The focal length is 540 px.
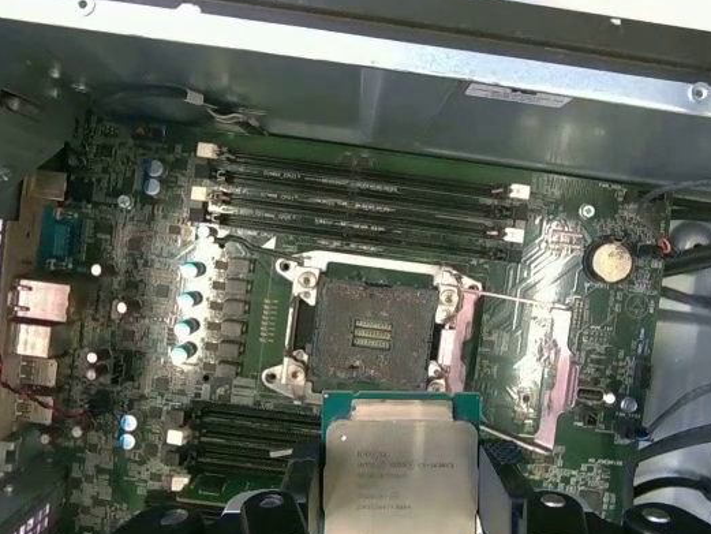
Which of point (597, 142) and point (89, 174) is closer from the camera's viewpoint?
point (597, 142)

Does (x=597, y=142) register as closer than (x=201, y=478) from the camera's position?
Yes

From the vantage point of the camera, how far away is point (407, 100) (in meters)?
0.179

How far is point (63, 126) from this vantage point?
0.711 ft

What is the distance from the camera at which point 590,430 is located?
275mm

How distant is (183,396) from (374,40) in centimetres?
21.3

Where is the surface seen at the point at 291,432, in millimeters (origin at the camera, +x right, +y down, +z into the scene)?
(-32, 82, 272)

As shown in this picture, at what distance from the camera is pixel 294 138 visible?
0.268m

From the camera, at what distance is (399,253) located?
26.9 centimetres

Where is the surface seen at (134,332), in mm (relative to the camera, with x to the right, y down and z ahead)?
(-110, 33, 272)

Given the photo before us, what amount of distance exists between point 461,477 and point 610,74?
111 mm

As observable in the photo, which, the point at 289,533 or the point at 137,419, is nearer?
the point at 289,533

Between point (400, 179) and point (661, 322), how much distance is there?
0.529 ft

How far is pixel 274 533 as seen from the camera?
9.8 cm

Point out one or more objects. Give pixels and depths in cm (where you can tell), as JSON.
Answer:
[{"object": "socket", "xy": [373, 336], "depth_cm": 26.8}, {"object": "load plate", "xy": [545, 374]}, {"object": "cpu", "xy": [397, 485], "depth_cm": 15.2}]

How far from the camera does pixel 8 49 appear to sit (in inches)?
6.68

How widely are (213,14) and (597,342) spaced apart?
0.780 ft

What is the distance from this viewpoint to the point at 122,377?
267mm
